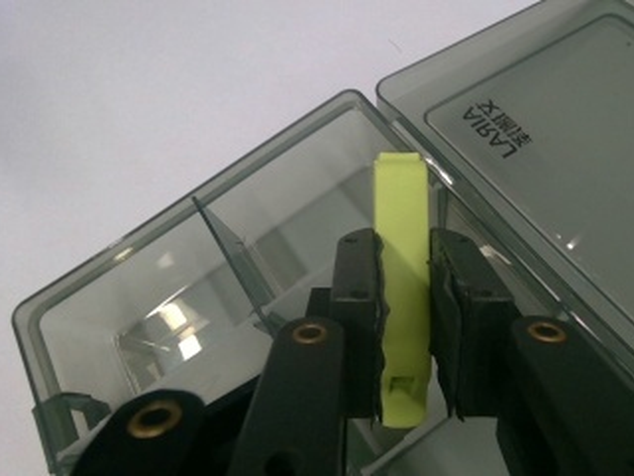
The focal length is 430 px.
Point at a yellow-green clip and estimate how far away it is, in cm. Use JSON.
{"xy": [401, 258], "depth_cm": 9.1}
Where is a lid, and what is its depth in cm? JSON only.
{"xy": [617, 169], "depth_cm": 15.9}
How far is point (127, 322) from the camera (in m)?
0.17
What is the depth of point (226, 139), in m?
0.20
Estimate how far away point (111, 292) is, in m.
0.14
